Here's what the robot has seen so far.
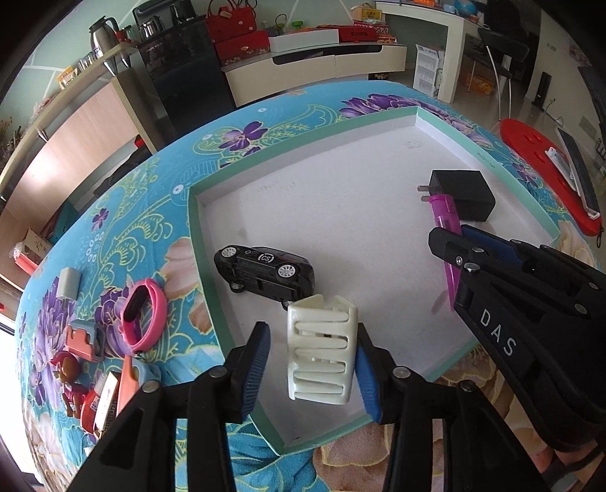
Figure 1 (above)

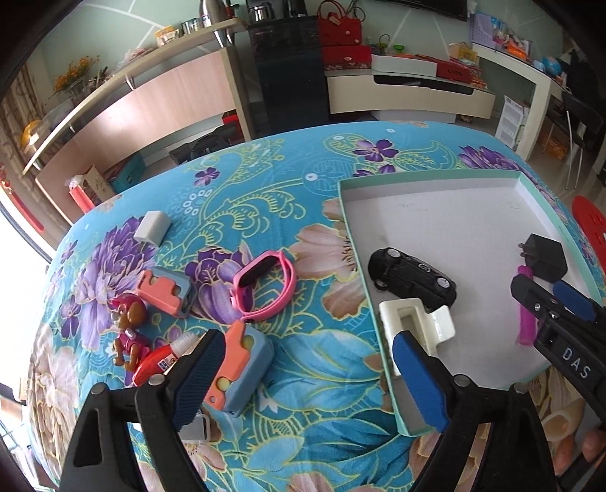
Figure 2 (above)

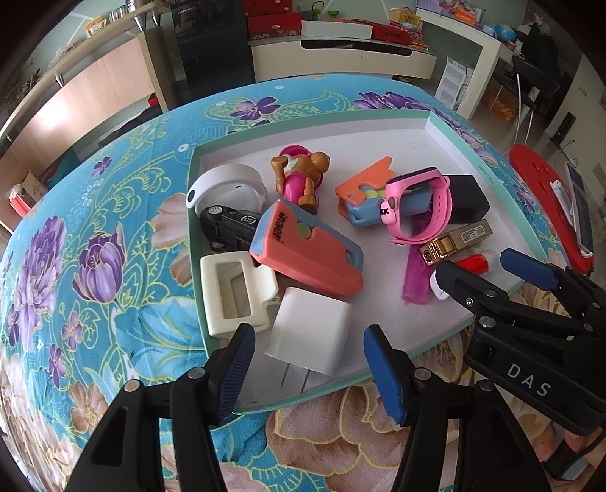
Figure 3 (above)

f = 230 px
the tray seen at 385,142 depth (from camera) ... 8.9 inches.
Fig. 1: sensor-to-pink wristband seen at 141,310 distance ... 7.0 inches.
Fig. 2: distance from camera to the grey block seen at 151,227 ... 9.4 inches.
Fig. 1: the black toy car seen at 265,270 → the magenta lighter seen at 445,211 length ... 4.9 inches.
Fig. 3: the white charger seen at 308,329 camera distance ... 4.8 inches.
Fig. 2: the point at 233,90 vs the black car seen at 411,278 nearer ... The black car seen at 411,278.
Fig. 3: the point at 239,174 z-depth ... 5.9 inches.
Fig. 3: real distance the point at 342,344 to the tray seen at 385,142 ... 8.8 inches.
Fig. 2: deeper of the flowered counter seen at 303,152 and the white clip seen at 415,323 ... The flowered counter.
